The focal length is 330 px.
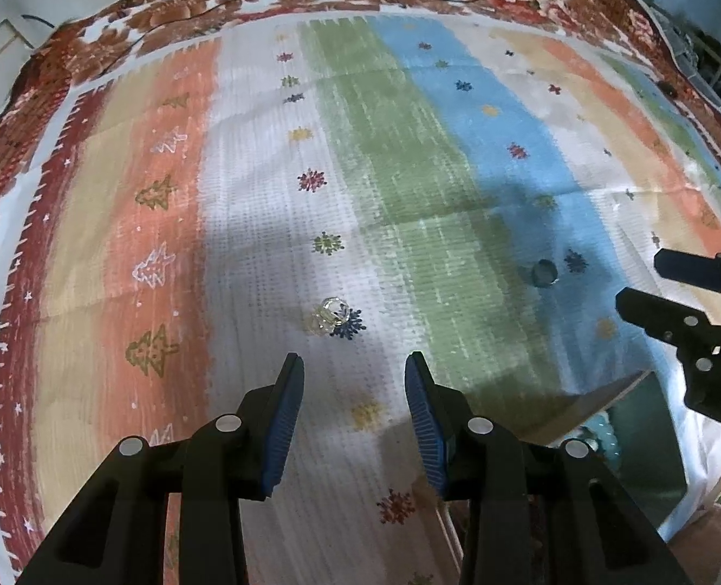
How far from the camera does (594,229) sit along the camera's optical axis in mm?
242

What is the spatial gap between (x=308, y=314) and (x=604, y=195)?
1.003ft

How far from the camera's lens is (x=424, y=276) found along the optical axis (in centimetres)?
22.0

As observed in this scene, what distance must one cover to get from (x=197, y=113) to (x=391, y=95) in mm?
205

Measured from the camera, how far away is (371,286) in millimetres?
215

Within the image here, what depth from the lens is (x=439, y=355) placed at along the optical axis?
19.9 cm

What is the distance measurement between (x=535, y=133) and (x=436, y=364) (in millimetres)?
264

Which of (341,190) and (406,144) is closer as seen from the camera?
(341,190)

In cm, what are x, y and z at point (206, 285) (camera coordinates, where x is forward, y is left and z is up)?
(20.9, 10.5, 0.4)

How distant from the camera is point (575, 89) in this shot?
341 mm

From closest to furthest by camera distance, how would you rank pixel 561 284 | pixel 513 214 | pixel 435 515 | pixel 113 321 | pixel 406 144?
pixel 435 515
pixel 113 321
pixel 561 284
pixel 513 214
pixel 406 144

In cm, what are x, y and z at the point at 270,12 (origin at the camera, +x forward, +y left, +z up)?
(39.8, 15.0, 47.2)

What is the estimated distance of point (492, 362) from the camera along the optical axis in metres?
0.198

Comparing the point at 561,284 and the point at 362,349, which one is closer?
the point at 362,349

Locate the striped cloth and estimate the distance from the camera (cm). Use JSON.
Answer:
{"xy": [402, 152], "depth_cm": 26.3}

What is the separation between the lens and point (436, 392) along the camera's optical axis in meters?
0.096

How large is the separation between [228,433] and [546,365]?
0.202 m

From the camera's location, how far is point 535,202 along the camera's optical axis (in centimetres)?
24.9
